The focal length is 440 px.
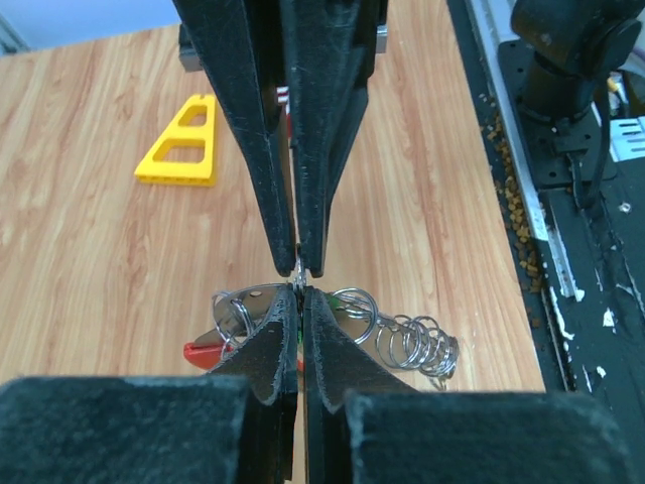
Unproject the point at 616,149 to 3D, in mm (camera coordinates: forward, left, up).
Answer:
(424, -280, 88)

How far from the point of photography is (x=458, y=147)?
0.454 meters

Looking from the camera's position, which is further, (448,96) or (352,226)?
(448,96)

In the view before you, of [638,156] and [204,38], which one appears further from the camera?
[638,156]

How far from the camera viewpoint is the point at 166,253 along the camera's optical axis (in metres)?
0.447

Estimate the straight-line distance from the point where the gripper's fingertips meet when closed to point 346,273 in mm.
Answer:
259

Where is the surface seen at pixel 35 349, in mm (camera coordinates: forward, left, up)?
(417, 285, -107)

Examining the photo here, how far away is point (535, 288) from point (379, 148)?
0.677 feet

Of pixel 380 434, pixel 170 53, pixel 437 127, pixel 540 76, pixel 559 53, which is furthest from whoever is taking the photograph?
pixel 170 53

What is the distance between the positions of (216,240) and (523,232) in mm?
300

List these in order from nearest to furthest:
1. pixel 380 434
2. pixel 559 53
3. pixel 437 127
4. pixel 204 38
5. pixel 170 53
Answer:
pixel 380 434, pixel 204 38, pixel 559 53, pixel 437 127, pixel 170 53

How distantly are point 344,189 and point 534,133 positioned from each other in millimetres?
196

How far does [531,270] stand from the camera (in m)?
0.397

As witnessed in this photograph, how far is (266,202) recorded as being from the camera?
13.2 centimetres

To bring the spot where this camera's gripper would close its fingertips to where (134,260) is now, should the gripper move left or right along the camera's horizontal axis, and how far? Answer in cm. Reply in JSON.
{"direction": "left", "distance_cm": 19.1}

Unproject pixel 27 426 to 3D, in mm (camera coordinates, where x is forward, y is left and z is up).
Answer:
(31, 22, -14)

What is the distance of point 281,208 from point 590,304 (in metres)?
0.331

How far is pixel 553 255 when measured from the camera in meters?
0.388

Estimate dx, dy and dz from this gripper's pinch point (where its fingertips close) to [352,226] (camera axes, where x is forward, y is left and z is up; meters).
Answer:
(0.280, -0.036, 0.034)

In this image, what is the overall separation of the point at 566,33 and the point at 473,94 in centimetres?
16.0

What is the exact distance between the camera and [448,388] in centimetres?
34.7

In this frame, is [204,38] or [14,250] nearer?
[204,38]

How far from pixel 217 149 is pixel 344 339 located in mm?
443

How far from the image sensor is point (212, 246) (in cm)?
44.3

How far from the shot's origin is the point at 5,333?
43.2 cm

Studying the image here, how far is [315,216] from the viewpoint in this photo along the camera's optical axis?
132mm

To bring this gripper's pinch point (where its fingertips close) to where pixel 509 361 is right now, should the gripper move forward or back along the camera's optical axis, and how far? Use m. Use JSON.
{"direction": "forward", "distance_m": 0.200}
